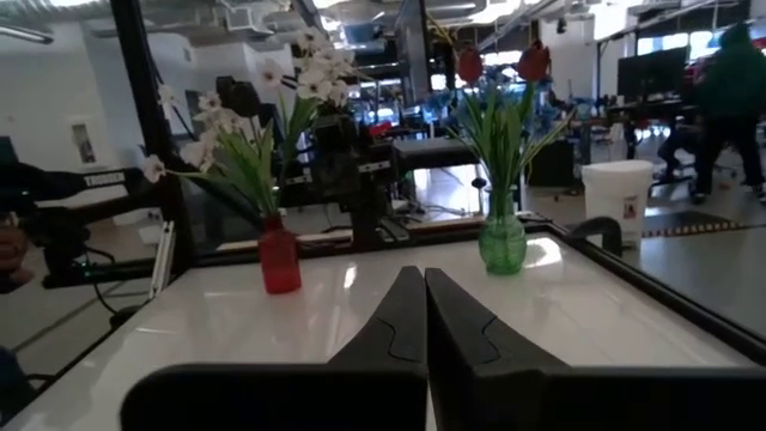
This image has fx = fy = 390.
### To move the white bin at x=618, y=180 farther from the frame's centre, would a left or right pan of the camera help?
left

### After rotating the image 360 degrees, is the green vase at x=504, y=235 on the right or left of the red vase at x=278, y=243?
right

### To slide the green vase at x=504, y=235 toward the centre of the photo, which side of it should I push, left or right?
right

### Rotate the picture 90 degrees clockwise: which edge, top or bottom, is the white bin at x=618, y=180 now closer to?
bottom

